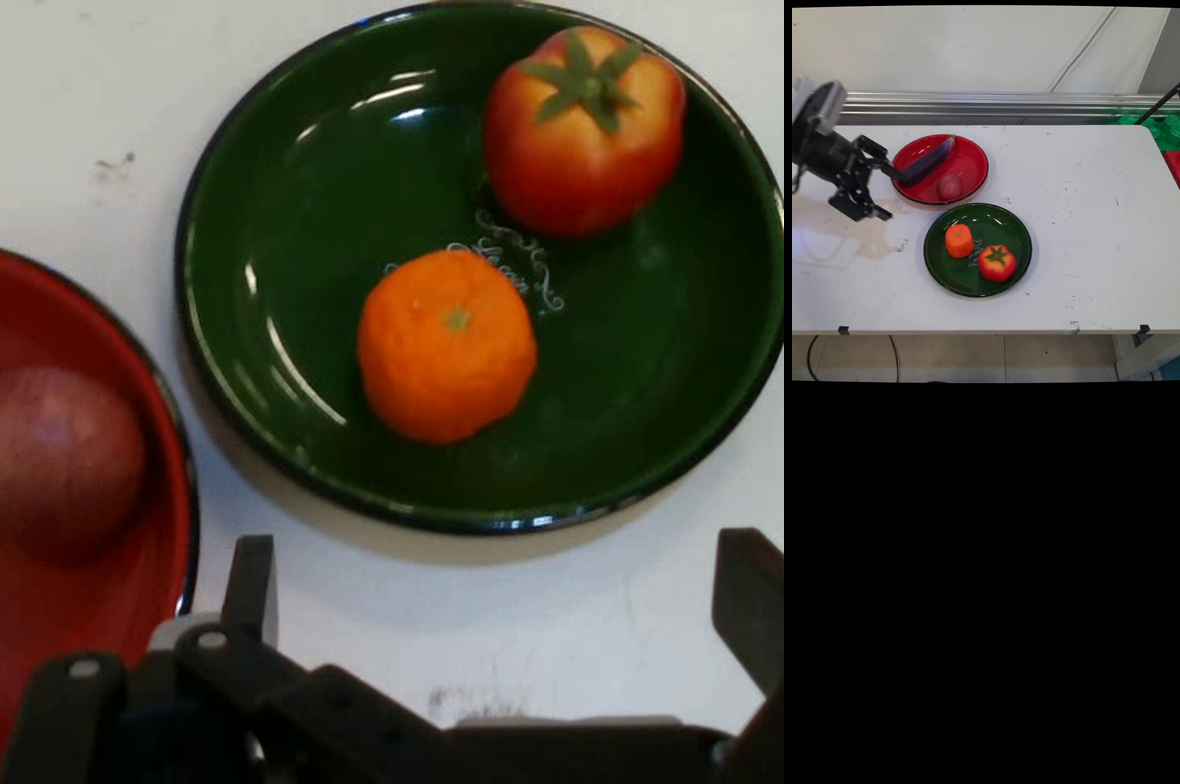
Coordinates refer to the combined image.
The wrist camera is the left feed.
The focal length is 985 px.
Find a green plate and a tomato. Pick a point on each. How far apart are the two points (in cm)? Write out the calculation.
Green plate: at (278, 327), depth ≈ 39.3 cm
Tomato: at (583, 130), depth ≈ 34.9 cm
Offset in the image plane ≈ 12.7 cm
Depth offset = 39.3 - 34.9 = 4.4 cm
Straight-line distance = √(offset in the image plane² + depth offset²) = √(12.7² + 4.4²) = 13.4 cm
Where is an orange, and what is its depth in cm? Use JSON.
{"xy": [448, 343], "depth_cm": 33.3}
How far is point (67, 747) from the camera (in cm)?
10.5
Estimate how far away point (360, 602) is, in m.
0.352
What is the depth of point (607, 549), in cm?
35.3
